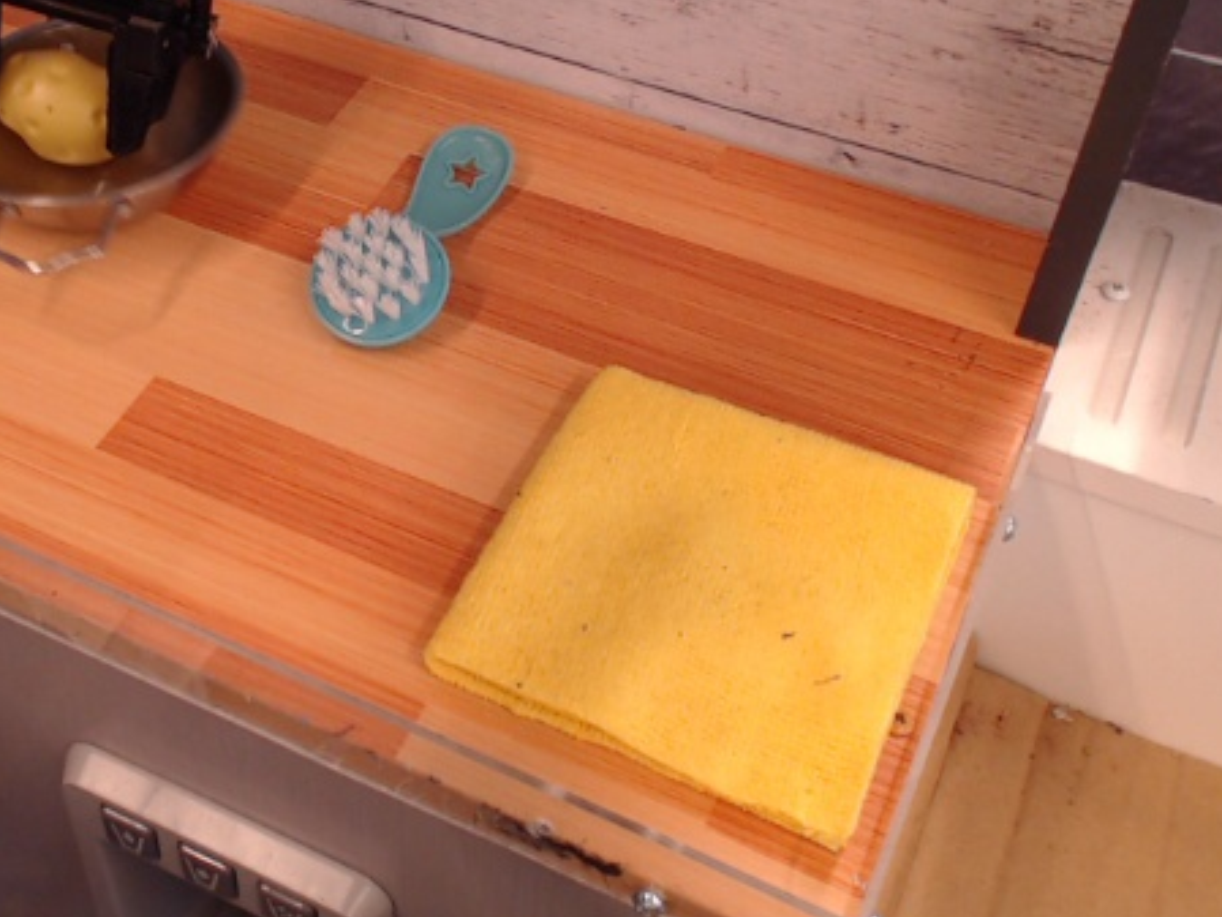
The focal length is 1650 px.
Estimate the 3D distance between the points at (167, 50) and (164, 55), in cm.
0.2
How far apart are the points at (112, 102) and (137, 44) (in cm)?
2.3
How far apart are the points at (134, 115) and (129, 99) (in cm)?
0.6
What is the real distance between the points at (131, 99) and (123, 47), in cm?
1.7
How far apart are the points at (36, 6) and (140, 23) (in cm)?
3.8
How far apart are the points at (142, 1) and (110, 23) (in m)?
0.015
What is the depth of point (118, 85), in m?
0.493
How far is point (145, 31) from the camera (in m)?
0.479
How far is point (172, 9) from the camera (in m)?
0.485
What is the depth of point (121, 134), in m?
0.505
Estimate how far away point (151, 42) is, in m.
0.481
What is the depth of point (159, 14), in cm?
48.1
